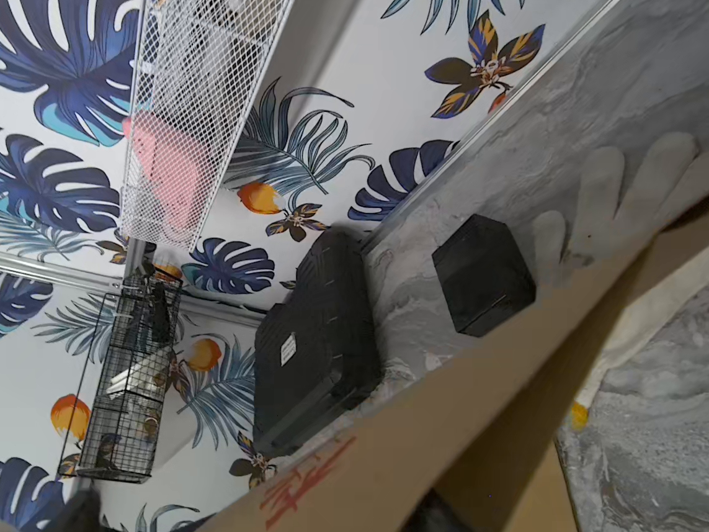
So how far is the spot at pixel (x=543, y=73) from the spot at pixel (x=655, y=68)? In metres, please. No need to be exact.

0.12 metres

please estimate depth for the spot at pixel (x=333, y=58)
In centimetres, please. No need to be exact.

52 centimetres

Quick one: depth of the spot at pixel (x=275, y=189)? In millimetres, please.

688 millimetres

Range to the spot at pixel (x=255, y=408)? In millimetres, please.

852 millimetres

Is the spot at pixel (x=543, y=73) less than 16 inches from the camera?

no

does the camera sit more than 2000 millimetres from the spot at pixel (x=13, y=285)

no

